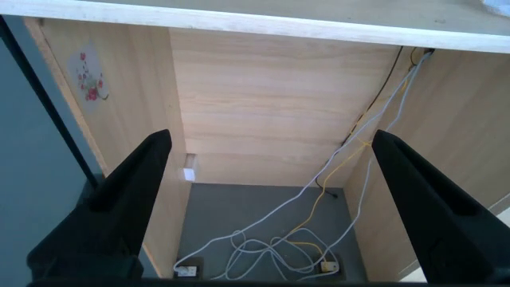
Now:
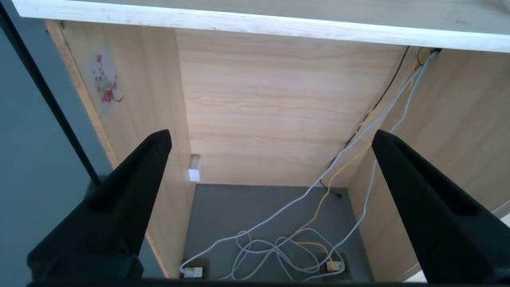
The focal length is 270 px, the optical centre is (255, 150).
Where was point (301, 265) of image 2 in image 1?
[295, 265]
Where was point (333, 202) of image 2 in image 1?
[328, 203]
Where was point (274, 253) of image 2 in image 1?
[268, 253]
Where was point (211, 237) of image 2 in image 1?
[206, 236]
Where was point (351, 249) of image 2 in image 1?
[346, 250]
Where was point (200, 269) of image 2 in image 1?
[194, 268]
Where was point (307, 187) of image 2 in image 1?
[302, 187]
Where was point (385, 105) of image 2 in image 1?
[379, 105]
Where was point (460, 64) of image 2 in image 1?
[453, 65]
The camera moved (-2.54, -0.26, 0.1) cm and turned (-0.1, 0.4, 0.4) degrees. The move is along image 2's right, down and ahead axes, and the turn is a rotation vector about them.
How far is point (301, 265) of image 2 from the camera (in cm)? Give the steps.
Same point in image 1: (295, 265)
Lens distortion: small
With the camera's turn undone = (295, 265) rotated by (0.1, -0.4, -0.4) degrees = (294, 264)
Parallax in x = 294 - 301 = -7 px, too small to triangulate
Depth by eye ≈ 100.6 cm
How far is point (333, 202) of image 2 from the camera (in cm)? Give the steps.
Same point in image 1: (328, 203)
Lens distortion: small
With the camera's turn undone = (328, 203) rotated by (0.1, -0.4, -0.4) degrees = (326, 202)
Parallax in x = 326 - 333 = -7 px, too small to triangulate
Depth by eye ≈ 117.8 cm
